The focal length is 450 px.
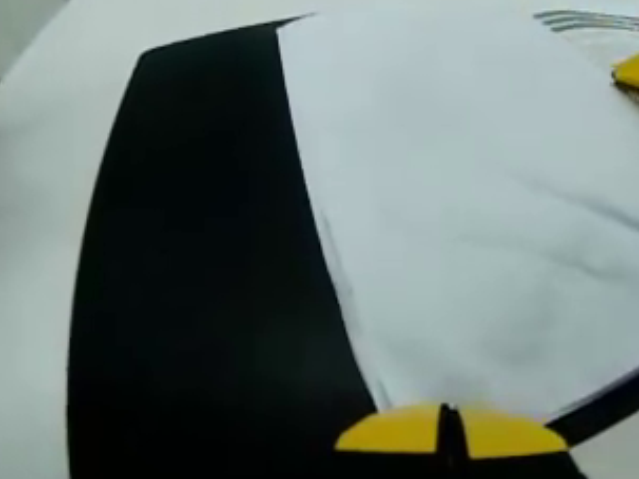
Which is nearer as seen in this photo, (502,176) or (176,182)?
(502,176)

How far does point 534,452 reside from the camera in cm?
7.9

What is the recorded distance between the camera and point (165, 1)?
38.9 cm

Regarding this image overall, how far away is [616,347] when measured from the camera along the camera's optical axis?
118mm

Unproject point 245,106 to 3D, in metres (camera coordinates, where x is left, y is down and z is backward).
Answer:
(0.043, -0.071, -0.237)

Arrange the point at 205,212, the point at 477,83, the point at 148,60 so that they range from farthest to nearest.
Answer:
the point at 148,60 → the point at 477,83 → the point at 205,212

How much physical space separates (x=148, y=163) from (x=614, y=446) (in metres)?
0.23

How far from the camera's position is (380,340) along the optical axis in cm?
13.8

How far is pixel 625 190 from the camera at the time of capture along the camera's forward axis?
15.7 cm

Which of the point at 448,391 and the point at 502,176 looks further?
the point at 502,176

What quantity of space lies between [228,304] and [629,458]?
14.3cm

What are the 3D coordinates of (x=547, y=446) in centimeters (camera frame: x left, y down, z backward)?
(-4.6, 4.7, -8.0)

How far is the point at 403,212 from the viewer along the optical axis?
171 millimetres

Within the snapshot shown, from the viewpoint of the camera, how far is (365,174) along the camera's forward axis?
7.42 inches

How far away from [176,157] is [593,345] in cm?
20.1

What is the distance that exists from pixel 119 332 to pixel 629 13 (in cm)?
43.9

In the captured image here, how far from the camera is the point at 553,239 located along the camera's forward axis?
15.0cm

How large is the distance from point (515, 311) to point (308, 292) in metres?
0.07

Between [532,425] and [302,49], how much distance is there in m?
0.26

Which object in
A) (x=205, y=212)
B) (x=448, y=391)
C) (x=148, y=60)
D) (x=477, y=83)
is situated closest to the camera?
(x=448, y=391)

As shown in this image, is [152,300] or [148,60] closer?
[152,300]

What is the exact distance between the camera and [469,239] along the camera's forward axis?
0.515 ft

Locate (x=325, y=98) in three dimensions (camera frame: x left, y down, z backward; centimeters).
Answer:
(-0.1, -7.5, -23.1)
